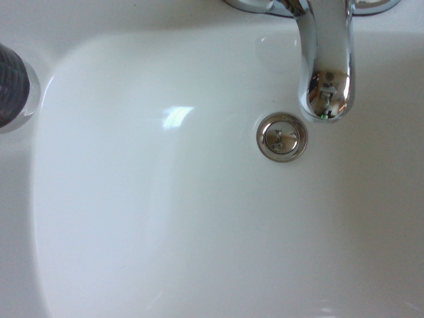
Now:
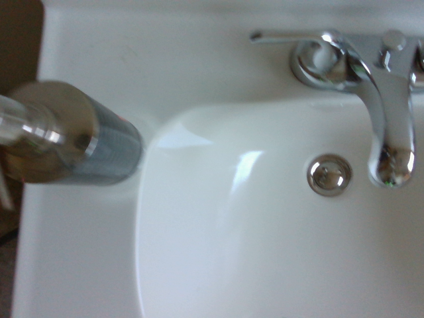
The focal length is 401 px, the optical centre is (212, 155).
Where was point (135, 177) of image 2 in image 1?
[29, 125]
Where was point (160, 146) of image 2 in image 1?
[58, 84]
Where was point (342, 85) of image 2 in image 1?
[274, 5]
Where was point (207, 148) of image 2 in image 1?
[117, 87]
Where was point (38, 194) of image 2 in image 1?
out of view
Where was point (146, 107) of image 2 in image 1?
[40, 37]
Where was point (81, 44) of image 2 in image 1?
out of view
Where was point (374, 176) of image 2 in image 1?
[306, 108]
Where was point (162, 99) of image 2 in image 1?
[59, 27]
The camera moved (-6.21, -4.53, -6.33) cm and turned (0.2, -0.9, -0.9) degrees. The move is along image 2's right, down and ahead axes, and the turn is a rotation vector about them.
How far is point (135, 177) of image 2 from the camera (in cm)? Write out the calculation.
Same point in image 1: (29, 125)
Lens distortion: small
With the camera's turn undone = (29, 125) rotated by (-0.2, 0.9, 0.9) degrees = (37, 124)
Parallax in x = 37 - 135 = -98 px
Pixels from centre = 37 - 212 = -175 px
Depth = (focal length * move right - pixels from centre * move ahead) / parallax = (401 * (-6.21) - (-175) * (-6.33)) / (-98) = (-2490.21 - 1107.75) / (-98) = -3597.96 / (-98) = 36.7 cm
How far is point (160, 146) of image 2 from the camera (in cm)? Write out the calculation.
Same point in image 1: (58, 84)
Lens distortion: small
With the camera's turn undone = (58, 84) rotated by (-0.2, 0.9, 0.9) degrees = (66, 84)
Parallax in x = 66 - 160 = -94 px
Pixels from centre = 66 - 212 = -146 px
Depth = (focal length * move right - pixels from centre * move ahead) / parallax = (401 * (-6.21) - (-146) * (-6.33)) / (-94) = (-2490.21 - 924.18) / (-94) = -3414.39 / (-94) = 36.3 cm
